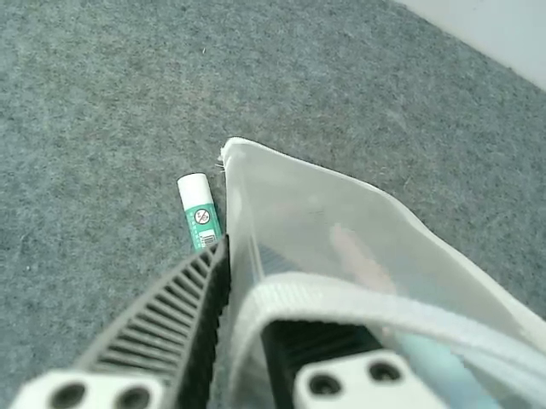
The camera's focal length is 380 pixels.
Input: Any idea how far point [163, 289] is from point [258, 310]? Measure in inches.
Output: About 1.2 inches.
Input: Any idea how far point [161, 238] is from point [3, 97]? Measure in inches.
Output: About 6.2 inches.
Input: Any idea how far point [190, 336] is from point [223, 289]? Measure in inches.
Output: About 1.5 inches.
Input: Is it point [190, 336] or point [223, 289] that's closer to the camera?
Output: Going with point [190, 336].
